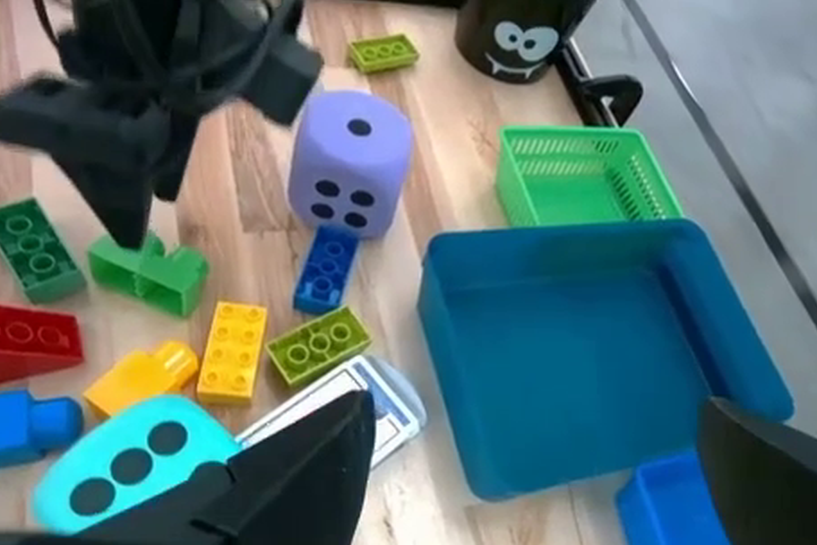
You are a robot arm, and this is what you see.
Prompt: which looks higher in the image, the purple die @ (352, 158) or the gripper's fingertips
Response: the purple die @ (352, 158)

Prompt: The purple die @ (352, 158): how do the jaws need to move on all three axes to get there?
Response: 10.1 cm to the left, then 1.7 cm up, then 31.3 cm forward

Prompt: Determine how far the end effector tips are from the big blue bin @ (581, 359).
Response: 37.8 cm

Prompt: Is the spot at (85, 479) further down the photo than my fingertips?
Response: yes

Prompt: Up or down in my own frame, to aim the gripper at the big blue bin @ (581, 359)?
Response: down

